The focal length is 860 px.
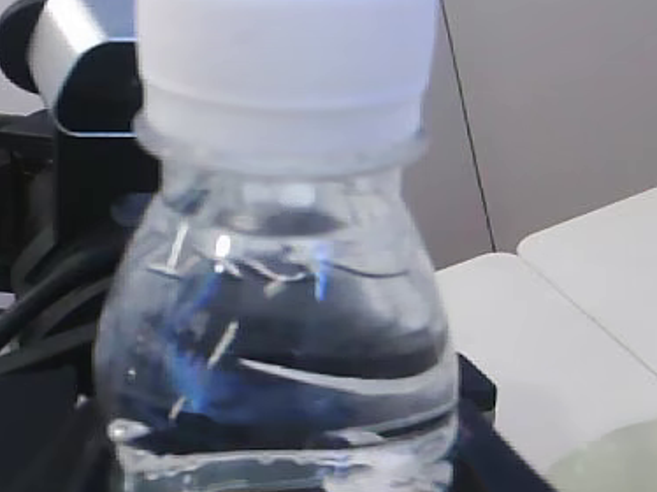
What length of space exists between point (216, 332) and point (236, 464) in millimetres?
13

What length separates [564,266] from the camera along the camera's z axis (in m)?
0.815

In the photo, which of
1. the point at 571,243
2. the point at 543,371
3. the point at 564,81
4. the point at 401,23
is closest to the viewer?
the point at 401,23

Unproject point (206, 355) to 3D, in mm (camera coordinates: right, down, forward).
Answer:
(-12, 11, 85)

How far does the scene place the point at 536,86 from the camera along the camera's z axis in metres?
1.427

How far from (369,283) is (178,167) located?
0.075 ft

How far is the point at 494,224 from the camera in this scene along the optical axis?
1531 millimetres

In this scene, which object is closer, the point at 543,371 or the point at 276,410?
the point at 276,410

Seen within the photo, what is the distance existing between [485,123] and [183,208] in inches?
55.33

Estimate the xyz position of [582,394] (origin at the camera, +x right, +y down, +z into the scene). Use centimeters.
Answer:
(18.8, 11.0, 65.5)

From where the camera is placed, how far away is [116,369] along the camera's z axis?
0.090m

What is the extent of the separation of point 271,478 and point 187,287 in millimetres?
21

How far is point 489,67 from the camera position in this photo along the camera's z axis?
4.626ft

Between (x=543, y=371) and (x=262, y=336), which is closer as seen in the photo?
(x=262, y=336)

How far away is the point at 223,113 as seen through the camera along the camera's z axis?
0.083m

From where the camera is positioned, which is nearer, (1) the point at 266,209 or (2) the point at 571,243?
(1) the point at 266,209

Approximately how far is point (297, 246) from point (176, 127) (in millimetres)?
17

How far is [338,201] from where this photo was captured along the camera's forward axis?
0.087 m

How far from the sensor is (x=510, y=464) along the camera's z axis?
0.095m

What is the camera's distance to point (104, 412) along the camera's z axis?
0.093 m

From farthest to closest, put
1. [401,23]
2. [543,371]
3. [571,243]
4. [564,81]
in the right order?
[564,81]
[571,243]
[543,371]
[401,23]

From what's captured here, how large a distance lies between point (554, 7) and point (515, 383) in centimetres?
85.9

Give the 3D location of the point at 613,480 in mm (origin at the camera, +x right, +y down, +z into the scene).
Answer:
(168, 138, 524)
